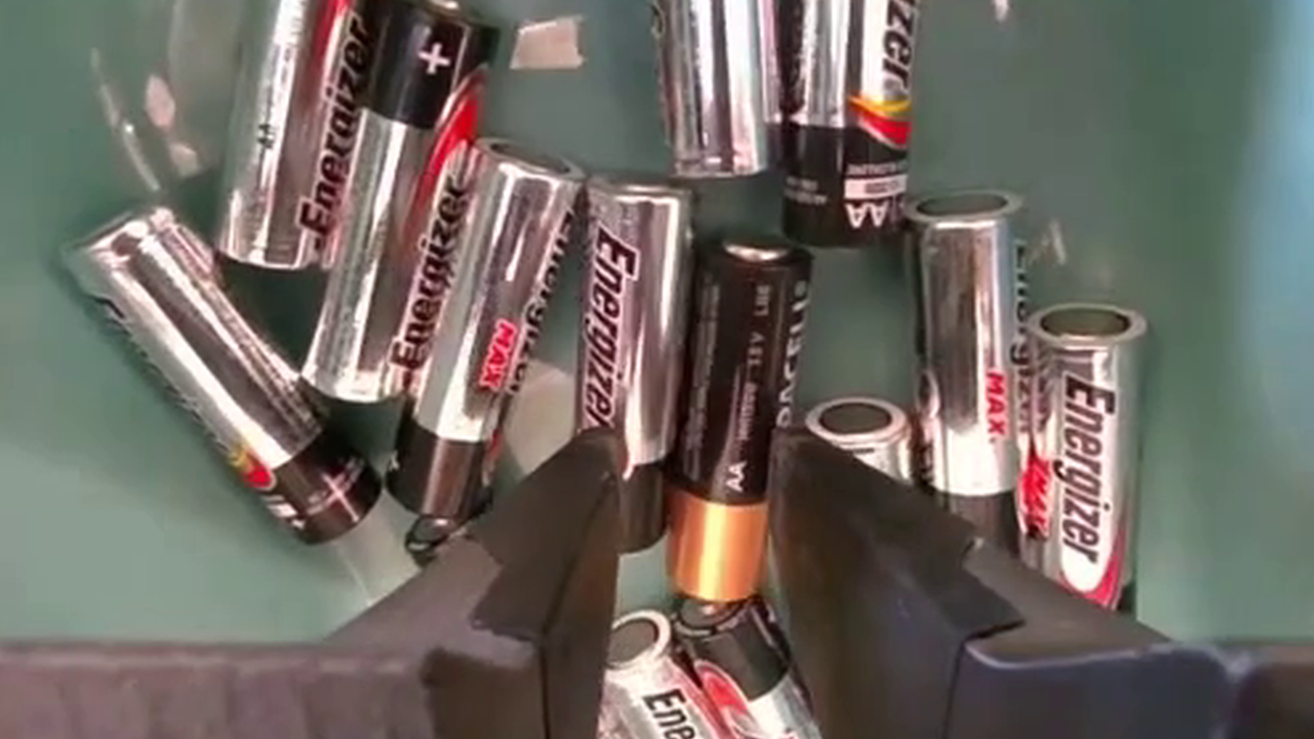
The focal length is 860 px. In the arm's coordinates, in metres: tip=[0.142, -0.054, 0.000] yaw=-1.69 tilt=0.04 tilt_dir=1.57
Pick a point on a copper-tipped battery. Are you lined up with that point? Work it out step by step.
Copper-tipped battery: at (753, 268)
Where the gripper would land: (704, 469)
Error right in the picture ≈ 0.005 m
Error up in the picture ≈ 0.028 m
Picture right, in the arm's axes = (cos(yaw), sin(yaw)) = (cos(-1.69), sin(-1.69)) = (-0.119, -0.993)
Picture up, in the arm's axes = (-sin(yaw), cos(yaw)) = (0.993, -0.119)
Move = error right × picture right + error up × picture up = 0.005 × (-0.119, -0.993) + 0.028 × (0.993, -0.119) = (0.027, -0.008) m
Goal = tip + move = (0.142, -0.054) + (0.027, -0.008) = (0.169, -0.062) m
Distance to move = √(0.027² + (-0.008)²) = 0.028 m
Lined up (within 0.02 m)? 0.028 ≥ 0.02, so no
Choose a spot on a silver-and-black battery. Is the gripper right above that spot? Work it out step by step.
Silver-and-black battery: at (411, 176)
Where the gripper would land: (704, 469)
Error right in the picture ≈ -0.035 m
Error up in the picture ≈ 0.037 m
Picture right, in the arm's axes = (cos(yaw), sin(yaw)) = (cos(-1.69), sin(-1.69)) = (-0.119, -0.993)
Picture up, in the arm's axes = (-sin(yaw), cos(yaw)) = (0.993, -0.119)
Move = error right × picture right + error up × picture up = -0.035 × (-0.119, -0.993) + 0.037 × (0.993, -0.119) = (0.041, 0.030) m
Goal = tip + move = (0.142, -0.054) + (0.041, 0.030) = (0.183, -0.024) m
Distance to move = √(0.041² + 0.030²) = 0.051 m
Lined up (within 0.02 m)? 0.051 ≥ 0.02, so no
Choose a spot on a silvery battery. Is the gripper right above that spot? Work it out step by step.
Silvery battery: at (729, 3)
Where the gripper would land: (704, 469)
Error right in the picture ≈ 0.001 m
Error up in the picture ≈ 0.057 m
Picture right, in the arm's axes = (cos(yaw), sin(yaw)) = (cos(-1.69), sin(-1.69)) = (-0.119, -0.993)
Picture up, in the arm's axes = (-sin(yaw), cos(yaw)) = (0.993, -0.119)
Move = error right × picture right + error up × picture up = 0.001 × (-0.119, -0.993) + 0.057 × (0.993, -0.119) = (0.056, -0.008) m
Goal = tip + move = (0.142, -0.054) + (0.056, -0.008) = (0.198, -0.062) m
Distance to move = √(0.056² + (-0.008)²) = 0.057 m
Lined up (within 0.02 m)? 0.057 ≥ 0.02, so no
